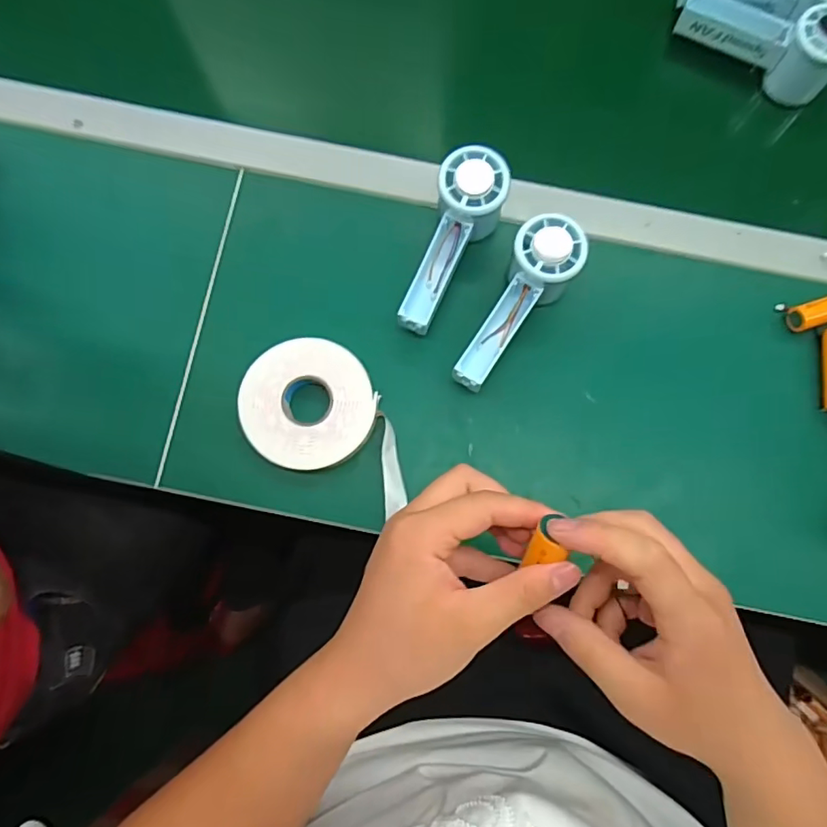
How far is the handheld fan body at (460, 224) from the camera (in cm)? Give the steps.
Opposite edges: (485, 146), (422, 335)
Real span ≈ 17.1 cm
Apparent span = √((485 - 422)² + (335 - 146)²) = 199 px
Focal length ≈ 540 px
Depth = focal length × real span / apparent span = 540 × 17.1 / 199 = 46.4 cm
